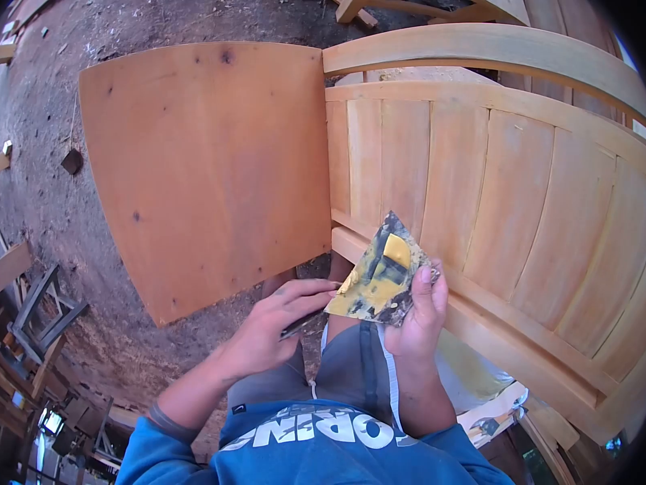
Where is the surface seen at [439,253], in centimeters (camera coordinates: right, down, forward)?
(15.5, 1.3, 30.5)

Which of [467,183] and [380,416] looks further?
[380,416]

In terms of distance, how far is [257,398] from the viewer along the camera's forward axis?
0.393 metres

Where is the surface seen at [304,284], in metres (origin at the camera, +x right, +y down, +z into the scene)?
(-0.020, 0.046, 0.268)

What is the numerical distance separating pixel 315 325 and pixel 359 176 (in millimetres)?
1058

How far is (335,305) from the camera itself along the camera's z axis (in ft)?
0.753

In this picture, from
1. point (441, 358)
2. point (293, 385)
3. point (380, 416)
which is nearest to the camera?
point (380, 416)

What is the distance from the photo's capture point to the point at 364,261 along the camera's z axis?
224mm

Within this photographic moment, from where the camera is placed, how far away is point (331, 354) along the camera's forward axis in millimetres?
510

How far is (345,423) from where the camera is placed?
22.7 cm

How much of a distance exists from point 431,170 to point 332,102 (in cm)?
21.0

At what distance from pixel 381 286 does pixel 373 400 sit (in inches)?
12.37

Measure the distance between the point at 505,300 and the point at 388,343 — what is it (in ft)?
0.512

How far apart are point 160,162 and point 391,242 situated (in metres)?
0.309

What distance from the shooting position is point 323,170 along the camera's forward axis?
444 millimetres

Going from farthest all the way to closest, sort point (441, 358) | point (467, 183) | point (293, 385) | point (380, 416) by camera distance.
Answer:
point (441, 358), point (293, 385), point (380, 416), point (467, 183)

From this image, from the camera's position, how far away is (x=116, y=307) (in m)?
1.020

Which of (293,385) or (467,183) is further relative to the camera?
(293,385)

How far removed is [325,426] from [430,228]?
272mm

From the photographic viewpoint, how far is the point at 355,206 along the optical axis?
0.425m

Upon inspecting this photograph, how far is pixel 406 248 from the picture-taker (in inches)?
9.18

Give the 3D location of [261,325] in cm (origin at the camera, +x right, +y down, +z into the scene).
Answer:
(-6.1, 8.5, 23.8)
